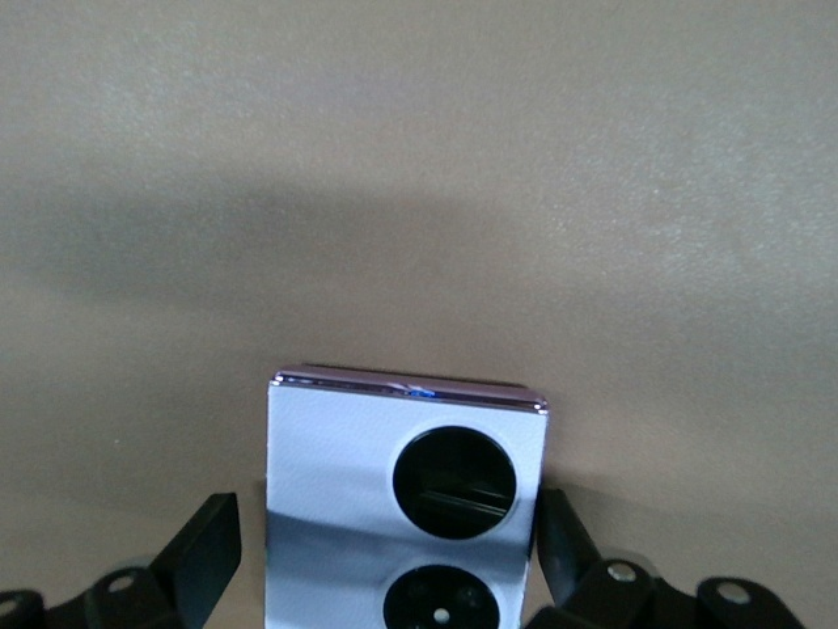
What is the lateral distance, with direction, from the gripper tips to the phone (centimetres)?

0.6 cm to the right

